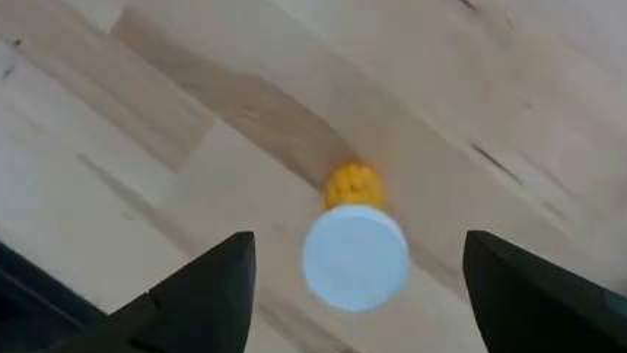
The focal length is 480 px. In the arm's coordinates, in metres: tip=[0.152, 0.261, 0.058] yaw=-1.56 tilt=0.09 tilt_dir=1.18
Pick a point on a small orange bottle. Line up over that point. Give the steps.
Small orange bottle: pixel (356, 255)
Spot straight below the gripper: (372, 238)
Gap right in the image ~ -0.004 m
Gap up in the image ~ -0.005 m
Image right, in the arm's axes = (cos(yaw), sin(yaw)) = (cos(-1.56), sin(-1.56)) = (0.011, -1.000)
Image up, in the arm's axes = (-sin(yaw), cos(yaw)) = (1.000, 0.011)
Move = gap right * image right + gap up * image up = -0.004 * (0.011, -1.000) + (-0.005) * (1.000, 0.011) = (-0.005, 0.004) m
Goal = tip + move = (0.152, 0.261) + (-0.005, 0.004) = (0.147, 0.265) m
Length of the move = sqrt((-0.005)**2 + 0.004**2) = 0.006 m
Lined up already (within 0.02 m)? 0.006 < 0.02, so yes
